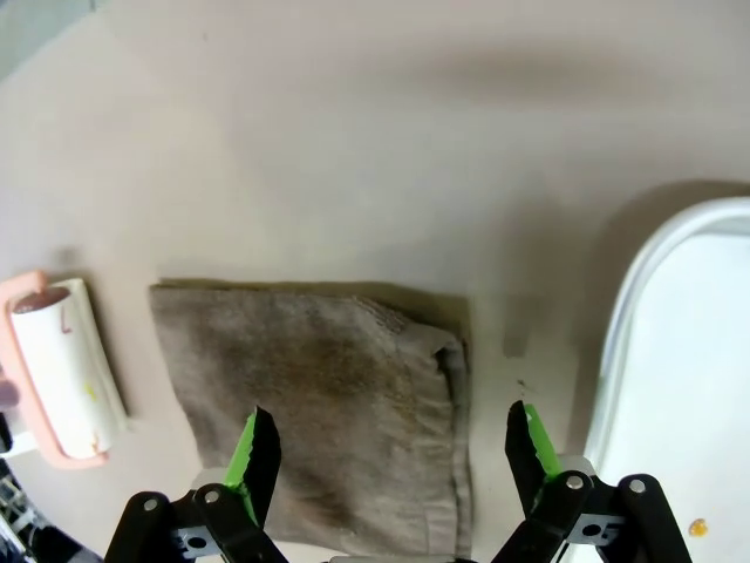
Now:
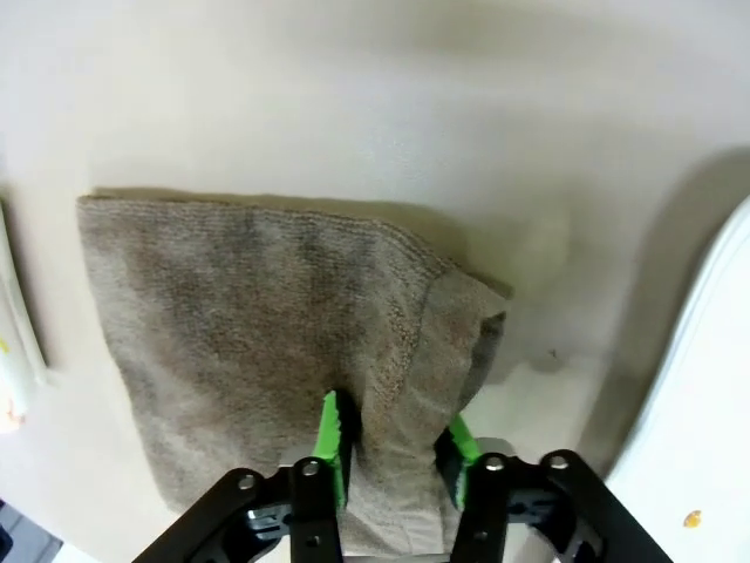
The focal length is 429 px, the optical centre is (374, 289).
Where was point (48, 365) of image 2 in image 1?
[129, 415]
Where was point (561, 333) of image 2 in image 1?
[523, 369]
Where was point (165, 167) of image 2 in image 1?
[213, 263]
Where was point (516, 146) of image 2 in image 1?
[458, 228]
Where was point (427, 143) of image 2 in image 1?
[392, 235]
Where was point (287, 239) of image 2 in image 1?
[299, 314]
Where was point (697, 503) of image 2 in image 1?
[697, 513]
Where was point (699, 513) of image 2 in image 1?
[702, 521]
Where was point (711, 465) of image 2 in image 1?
[701, 475]
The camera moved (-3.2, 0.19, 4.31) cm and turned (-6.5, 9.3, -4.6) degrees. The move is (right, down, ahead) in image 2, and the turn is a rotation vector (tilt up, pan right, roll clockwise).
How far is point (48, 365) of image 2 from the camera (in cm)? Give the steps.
Same point in image 1: (129, 415)
Lens distortion: too large to triangulate
Depth by eye ≈ 19.7 cm
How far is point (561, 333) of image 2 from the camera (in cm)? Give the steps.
Same point in image 1: (523, 369)
Lens distortion: too large to triangulate
Depth by eye ≈ 13.5 cm
